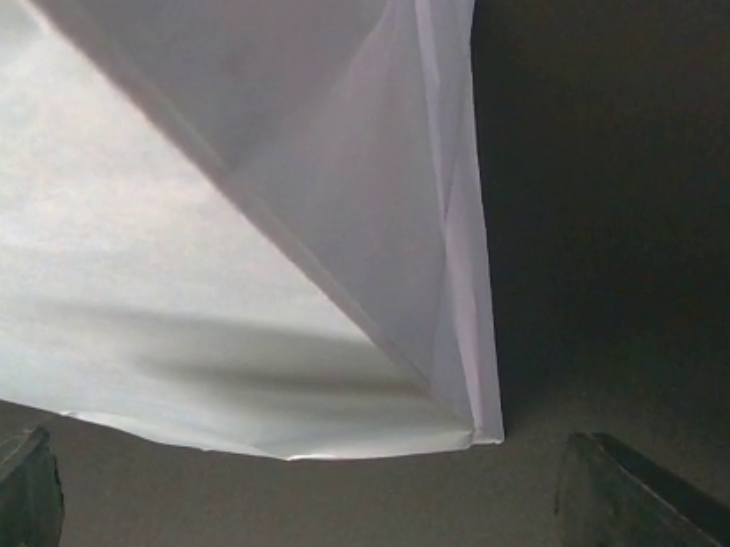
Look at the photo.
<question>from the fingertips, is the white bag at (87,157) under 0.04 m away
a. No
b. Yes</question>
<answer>a.</answer>
